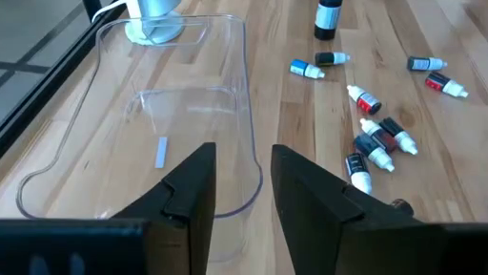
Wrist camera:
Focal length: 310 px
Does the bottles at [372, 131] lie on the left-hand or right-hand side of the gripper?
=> Right.
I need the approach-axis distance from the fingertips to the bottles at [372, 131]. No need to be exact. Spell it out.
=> Twenty-two centimetres.
